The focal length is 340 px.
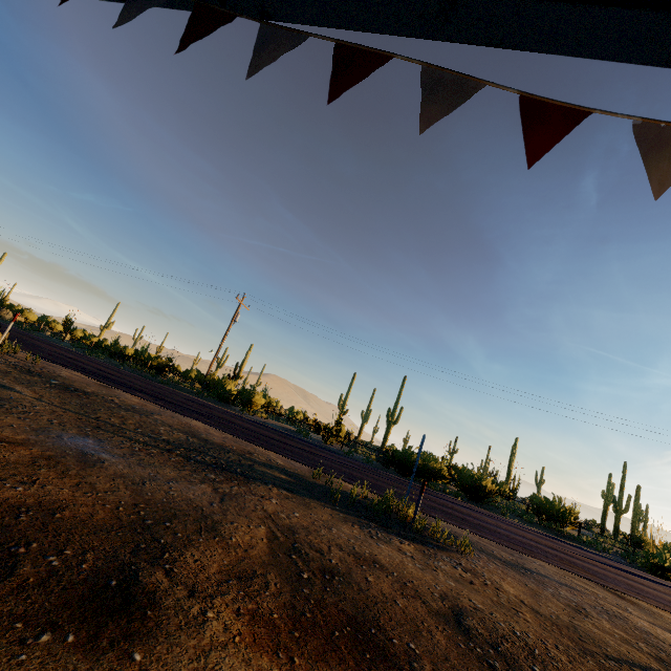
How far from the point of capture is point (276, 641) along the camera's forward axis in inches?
89.8

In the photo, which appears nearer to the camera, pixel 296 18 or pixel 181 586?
pixel 296 18

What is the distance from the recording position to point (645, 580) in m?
11.4

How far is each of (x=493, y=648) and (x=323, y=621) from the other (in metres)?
1.87

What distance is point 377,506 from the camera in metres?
6.59

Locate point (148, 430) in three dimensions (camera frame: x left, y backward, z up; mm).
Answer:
(3828, -6863, -1941)

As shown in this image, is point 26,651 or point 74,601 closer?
point 26,651

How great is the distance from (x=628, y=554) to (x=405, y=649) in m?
22.5

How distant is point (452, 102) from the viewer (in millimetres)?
1651

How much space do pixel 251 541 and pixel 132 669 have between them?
1961 mm

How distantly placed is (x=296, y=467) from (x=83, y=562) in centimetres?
659

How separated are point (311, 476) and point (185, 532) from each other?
203 inches

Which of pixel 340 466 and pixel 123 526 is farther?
pixel 340 466

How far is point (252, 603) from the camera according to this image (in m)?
2.58

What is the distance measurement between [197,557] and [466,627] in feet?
9.23

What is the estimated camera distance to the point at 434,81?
1691 mm

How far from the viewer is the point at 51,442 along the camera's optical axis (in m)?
4.36

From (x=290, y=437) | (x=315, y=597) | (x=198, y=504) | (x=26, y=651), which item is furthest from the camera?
(x=290, y=437)

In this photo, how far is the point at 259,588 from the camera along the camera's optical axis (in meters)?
2.81

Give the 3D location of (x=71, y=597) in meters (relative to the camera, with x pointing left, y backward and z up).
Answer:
(1.60, -2.03, -1.59)

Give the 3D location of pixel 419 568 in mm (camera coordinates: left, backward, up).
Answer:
(-1171, -4656, -3238)

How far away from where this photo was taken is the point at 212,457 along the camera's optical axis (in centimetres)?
646

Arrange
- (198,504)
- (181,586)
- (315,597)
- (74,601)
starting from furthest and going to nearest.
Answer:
(198,504), (315,597), (181,586), (74,601)
